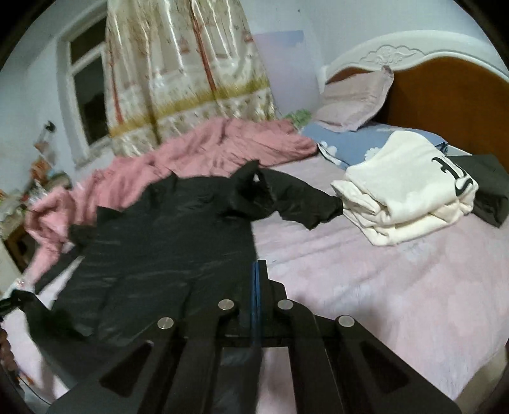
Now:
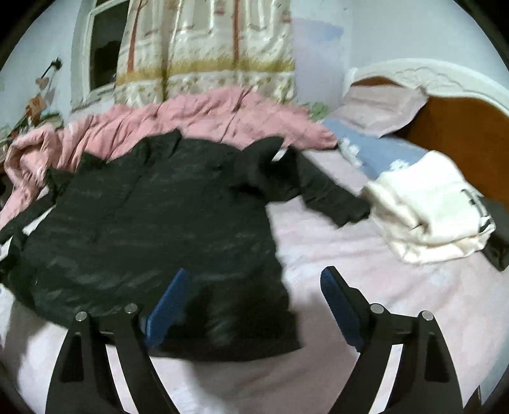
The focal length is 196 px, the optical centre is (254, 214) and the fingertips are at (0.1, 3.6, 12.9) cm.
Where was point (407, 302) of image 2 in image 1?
[375, 283]
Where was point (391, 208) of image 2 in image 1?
[354, 200]
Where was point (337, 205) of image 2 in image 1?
[310, 209]
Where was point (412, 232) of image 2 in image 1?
[376, 217]
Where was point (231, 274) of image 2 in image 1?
[221, 287]
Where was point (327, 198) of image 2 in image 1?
[301, 204]
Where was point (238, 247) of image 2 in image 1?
[226, 263]
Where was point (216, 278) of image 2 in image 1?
[211, 292]
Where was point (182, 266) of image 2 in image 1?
[187, 287]
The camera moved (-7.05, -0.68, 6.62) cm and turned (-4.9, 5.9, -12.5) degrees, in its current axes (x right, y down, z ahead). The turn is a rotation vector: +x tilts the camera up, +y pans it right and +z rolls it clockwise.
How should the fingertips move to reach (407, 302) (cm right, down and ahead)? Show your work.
Match in image 1: (375, 283)
Lens distortion: too large to triangulate
Depth by eye ≈ 16.4 cm
Right of the camera ≈ 18.6 cm
Down from the camera ≈ 10.6 cm
From the fingertips = (right, down, depth) - fingertips = (18.6, 10.6, 16.4) - (0.1, 3.6, 12.9) = (18.5, 7.0, 3.5) cm
If I closed now, would that point be between the fingertips? no
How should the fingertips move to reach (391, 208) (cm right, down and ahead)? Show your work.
Match in image 1: (354, 200)
Lens distortion: too large to triangulate
Depth by eye ≈ 25.3 cm
Right of the camera ≈ 21.7 cm
Down from the camera ≈ -1.1 cm
From the fingertips = (right, down, depth) - fingertips = (21.7, -1.1, 25.3) - (0.1, 3.6, 12.9) = (21.6, -4.7, 12.4) cm
If I closed now, would that point be between the fingertips? no
